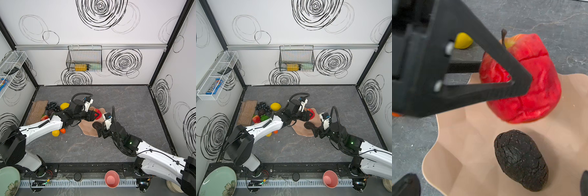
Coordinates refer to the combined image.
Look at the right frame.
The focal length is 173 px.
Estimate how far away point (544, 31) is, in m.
0.447
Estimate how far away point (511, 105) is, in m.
0.139
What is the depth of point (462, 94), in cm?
10.6
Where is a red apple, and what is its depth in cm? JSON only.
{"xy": [536, 89], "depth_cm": 13.5}
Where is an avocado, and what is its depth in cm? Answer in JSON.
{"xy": [521, 160], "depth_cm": 20.9}
